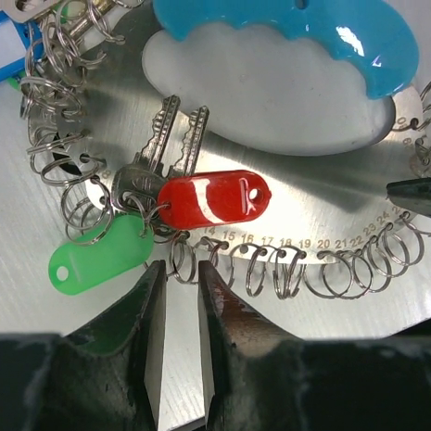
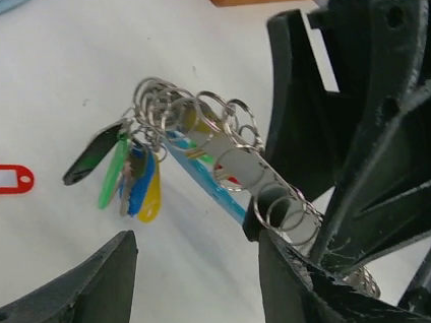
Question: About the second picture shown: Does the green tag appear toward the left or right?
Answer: Left.

